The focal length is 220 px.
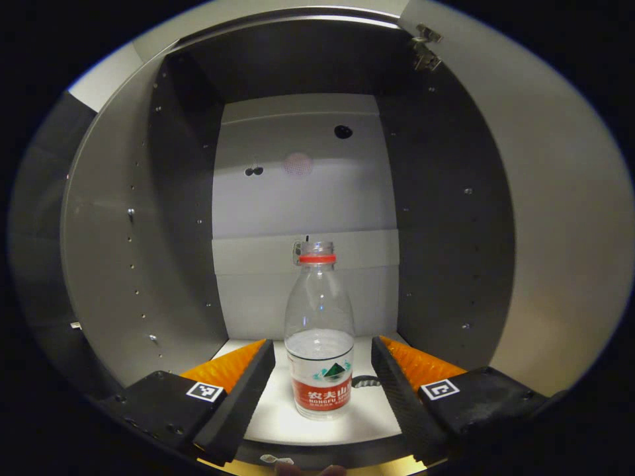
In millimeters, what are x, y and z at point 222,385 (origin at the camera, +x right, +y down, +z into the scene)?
(-49, 85, 75)

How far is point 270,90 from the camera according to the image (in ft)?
1.17

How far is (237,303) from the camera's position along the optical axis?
0.37 metres

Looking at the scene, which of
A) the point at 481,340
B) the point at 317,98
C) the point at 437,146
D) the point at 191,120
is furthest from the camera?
the point at 317,98

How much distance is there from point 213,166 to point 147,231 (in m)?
0.24

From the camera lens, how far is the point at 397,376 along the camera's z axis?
82 millimetres

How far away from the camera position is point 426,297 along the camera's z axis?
0.875ft

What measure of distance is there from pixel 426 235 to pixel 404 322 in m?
0.20

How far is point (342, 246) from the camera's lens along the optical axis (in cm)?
37.3

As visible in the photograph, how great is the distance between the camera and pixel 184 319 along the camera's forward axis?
24.2 cm

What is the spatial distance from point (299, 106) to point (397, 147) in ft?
0.78

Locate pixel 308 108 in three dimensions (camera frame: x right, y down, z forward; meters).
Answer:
(-0.021, -0.325, 0.384)

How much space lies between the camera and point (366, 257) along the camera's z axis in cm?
37.6

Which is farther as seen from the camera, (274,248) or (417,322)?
(274,248)

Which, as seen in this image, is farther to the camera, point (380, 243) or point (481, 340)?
point (380, 243)

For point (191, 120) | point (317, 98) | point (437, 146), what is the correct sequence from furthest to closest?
point (317, 98)
point (191, 120)
point (437, 146)

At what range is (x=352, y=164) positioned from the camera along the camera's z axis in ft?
1.27

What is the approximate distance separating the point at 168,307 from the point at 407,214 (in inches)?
15.51

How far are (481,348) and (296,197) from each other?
378mm

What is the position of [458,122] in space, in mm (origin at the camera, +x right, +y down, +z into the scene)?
(145, -136, 151)

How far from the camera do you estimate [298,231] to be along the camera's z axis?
0.38 m

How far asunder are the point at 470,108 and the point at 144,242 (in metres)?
0.38

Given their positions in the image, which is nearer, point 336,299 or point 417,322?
point 336,299
